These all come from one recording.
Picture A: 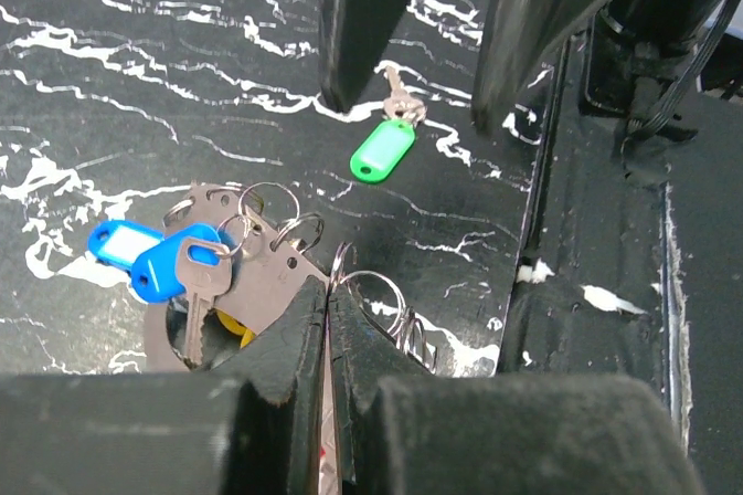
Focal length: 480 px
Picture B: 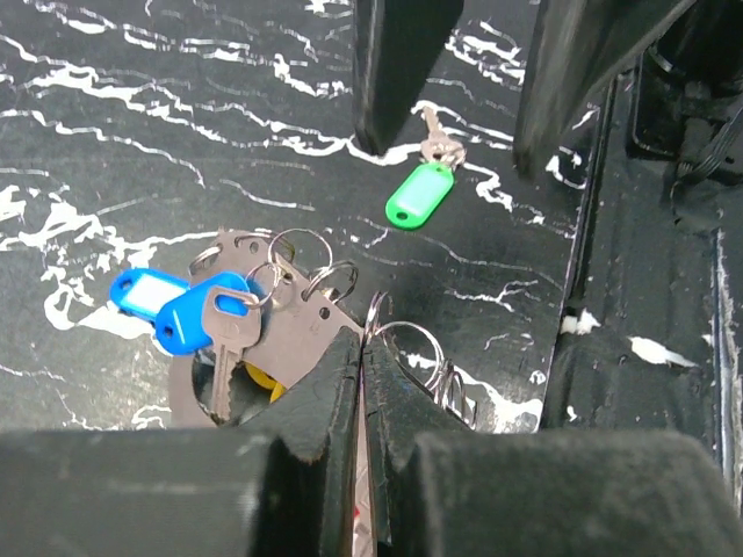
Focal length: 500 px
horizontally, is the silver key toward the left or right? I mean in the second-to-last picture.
left

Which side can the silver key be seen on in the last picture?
left

